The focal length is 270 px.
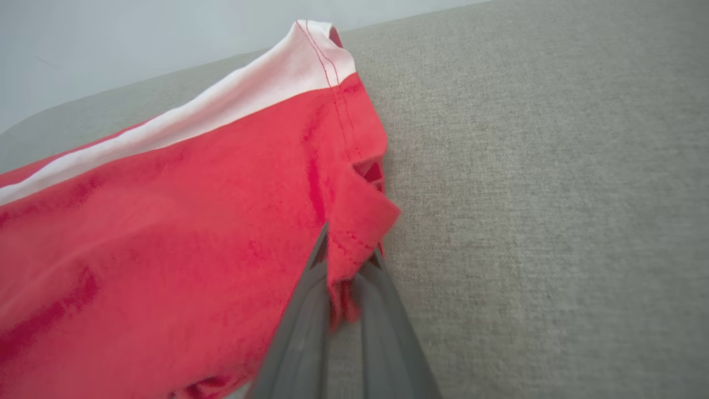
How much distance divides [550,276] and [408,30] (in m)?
0.196

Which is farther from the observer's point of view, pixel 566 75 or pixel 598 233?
pixel 566 75

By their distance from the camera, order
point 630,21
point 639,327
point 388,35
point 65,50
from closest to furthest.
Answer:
1. point 639,327
2. point 630,21
3. point 388,35
4. point 65,50

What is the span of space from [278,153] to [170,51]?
41.2 cm

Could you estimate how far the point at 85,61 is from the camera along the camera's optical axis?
0.418 meters

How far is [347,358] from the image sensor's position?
0.091 meters

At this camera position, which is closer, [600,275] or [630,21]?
[600,275]

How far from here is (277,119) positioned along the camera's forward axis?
16.4cm

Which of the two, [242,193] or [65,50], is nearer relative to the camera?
[242,193]

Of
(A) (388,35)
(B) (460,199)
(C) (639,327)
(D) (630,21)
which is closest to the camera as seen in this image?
(C) (639,327)

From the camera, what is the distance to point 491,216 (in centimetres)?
10.1

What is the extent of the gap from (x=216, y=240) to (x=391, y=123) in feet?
0.339

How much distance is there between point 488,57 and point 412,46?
53mm

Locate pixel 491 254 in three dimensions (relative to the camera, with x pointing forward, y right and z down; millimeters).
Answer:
(95, 47, 12)

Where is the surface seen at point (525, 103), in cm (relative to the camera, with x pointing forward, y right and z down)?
(12.4, 7.8, -5.4)

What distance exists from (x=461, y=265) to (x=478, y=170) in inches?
1.65

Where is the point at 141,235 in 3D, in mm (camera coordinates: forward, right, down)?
(133, -107, 8)

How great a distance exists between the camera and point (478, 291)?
0.090m

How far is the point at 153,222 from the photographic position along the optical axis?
5.38 inches

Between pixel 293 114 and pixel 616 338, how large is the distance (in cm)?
17.1

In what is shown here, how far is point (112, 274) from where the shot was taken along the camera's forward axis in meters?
0.128

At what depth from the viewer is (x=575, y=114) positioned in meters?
0.113

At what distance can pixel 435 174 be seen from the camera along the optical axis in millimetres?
117
